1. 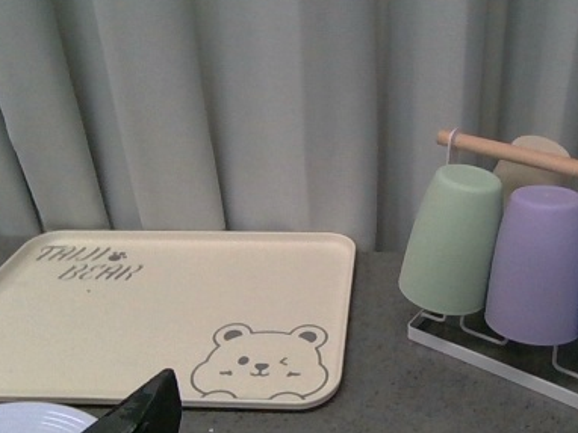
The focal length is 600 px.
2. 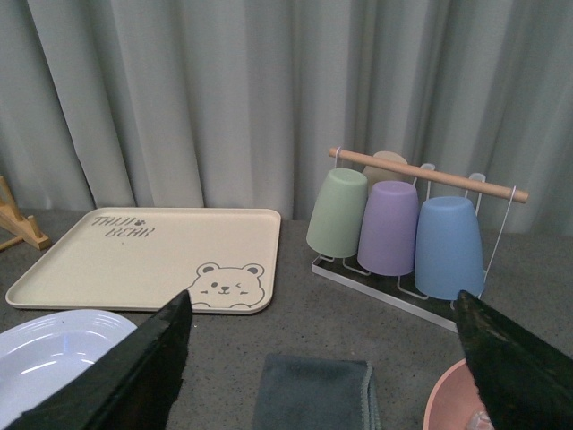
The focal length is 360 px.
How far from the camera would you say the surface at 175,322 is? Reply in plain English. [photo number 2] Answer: About 8.5 cm from the camera.
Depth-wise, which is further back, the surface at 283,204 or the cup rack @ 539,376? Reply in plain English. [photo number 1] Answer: It's the surface at 283,204.
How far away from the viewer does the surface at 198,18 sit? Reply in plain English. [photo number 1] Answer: The camera is 62.3 cm from the surface at 198,18.
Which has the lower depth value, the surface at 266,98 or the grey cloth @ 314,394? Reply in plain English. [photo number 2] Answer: The grey cloth @ 314,394 sits closer.
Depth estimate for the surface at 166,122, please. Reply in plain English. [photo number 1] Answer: It's roughly 65.6 cm from the lens.
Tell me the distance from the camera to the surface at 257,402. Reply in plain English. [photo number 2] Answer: 36.3 cm or so.
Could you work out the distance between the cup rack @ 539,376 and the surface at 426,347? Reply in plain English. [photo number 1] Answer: Close to 10.1 cm.
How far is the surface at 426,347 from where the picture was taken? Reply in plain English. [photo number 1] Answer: The camera is 52.1 cm from the surface at 426,347.
